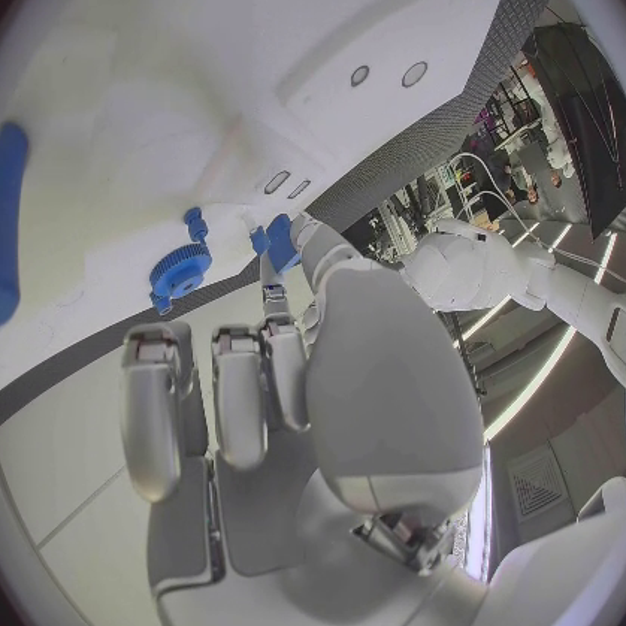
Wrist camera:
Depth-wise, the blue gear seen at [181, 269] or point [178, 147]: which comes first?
Closer: point [178, 147]
